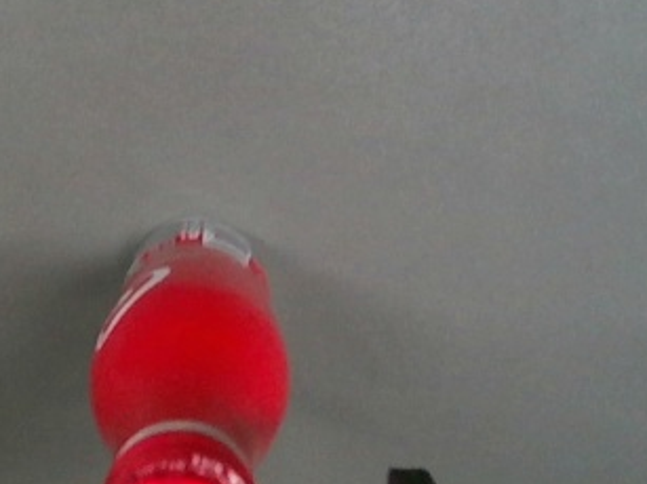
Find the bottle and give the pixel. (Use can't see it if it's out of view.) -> (186, 428)
